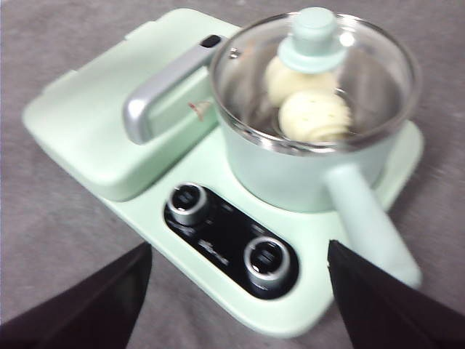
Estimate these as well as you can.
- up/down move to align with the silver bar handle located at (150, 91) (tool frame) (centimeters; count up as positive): +4
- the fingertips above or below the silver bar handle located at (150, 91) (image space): below
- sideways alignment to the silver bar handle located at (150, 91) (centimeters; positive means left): +8
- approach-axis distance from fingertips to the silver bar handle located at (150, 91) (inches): 7
